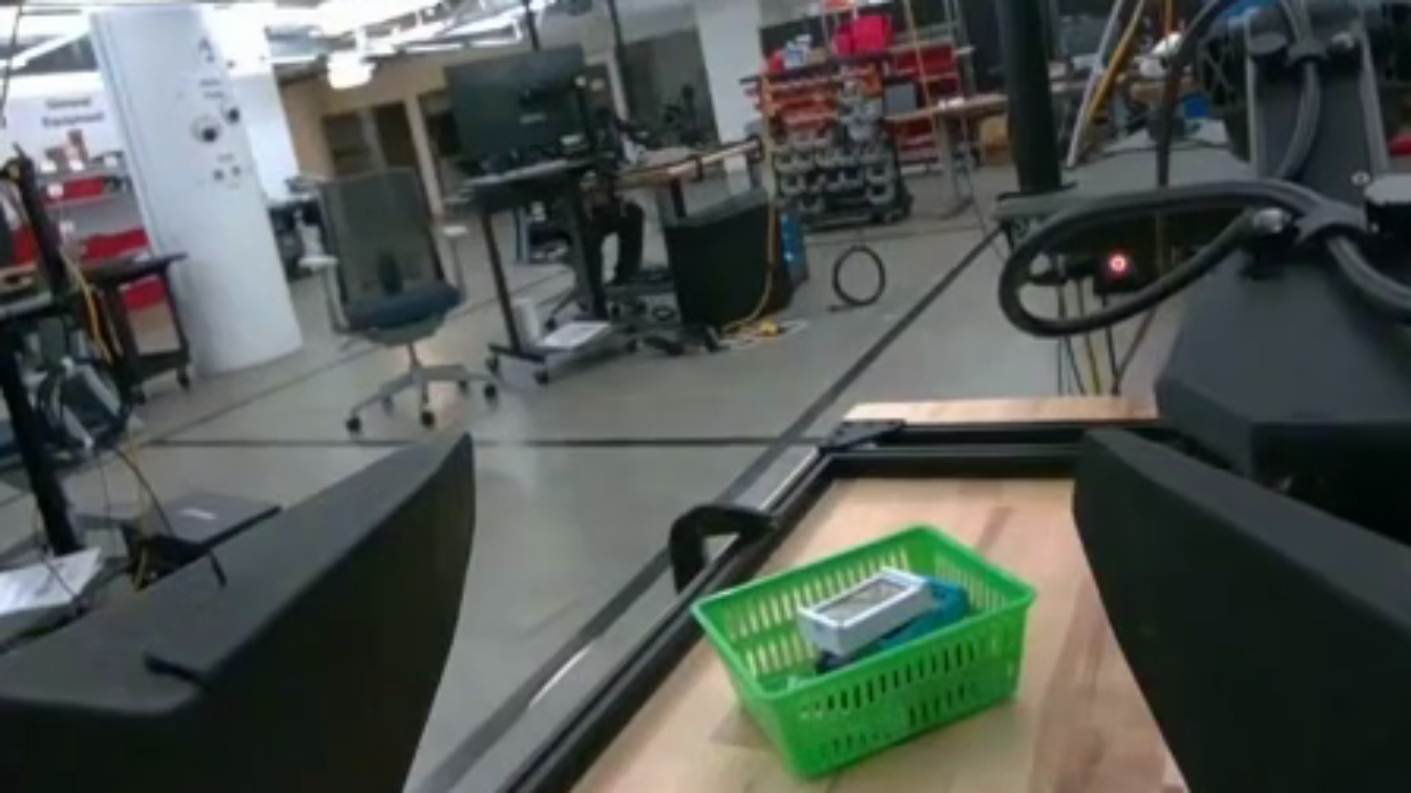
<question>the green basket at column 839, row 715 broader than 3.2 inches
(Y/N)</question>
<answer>Y.</answer>
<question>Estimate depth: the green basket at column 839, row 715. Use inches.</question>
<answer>19.1</answer>
